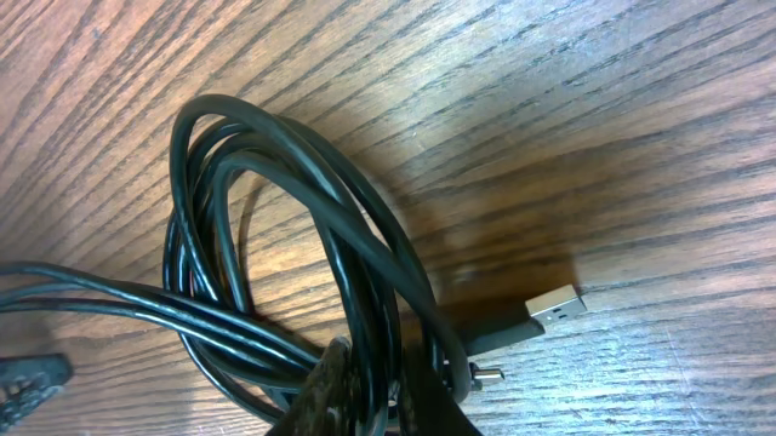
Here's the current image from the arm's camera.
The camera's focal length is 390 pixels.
(1) Forward distance along the gripper's pointing direction, fingertips to the small plug @ (485, 372)?
Solution: About 1.9 cm
(2) vertical distance from gripper axis to the small plug @ (485, 372) (gripper frame)?
Solution: Down: 2.3 cm
(3) Compute the up-down displacement of the silver-tipped USB plug @ (553, 305) from the gripper's pointing axis in the gripper's own frame.
Solution: Up: 0.5 cm
(4) What is the remaining forward travel for the fingers to reach the silver-tipped USB plug @ (553, 305)?
Solution: About 1.5 cm
(5) Is the silver-tipped USB plug @ (553, 305) right of the gripper or left of it?
Solution: Right
